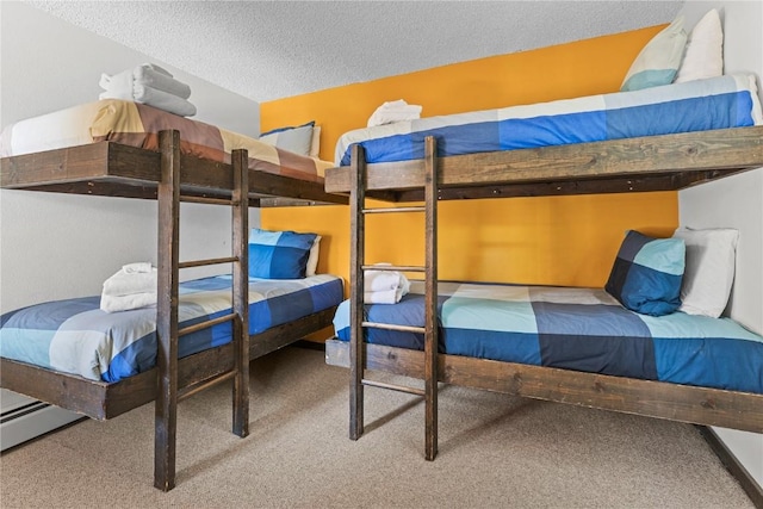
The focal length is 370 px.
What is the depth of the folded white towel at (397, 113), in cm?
205.7
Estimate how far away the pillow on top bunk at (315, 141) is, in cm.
359.6
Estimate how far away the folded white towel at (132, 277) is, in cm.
193.4
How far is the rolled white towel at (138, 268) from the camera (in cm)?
204.7
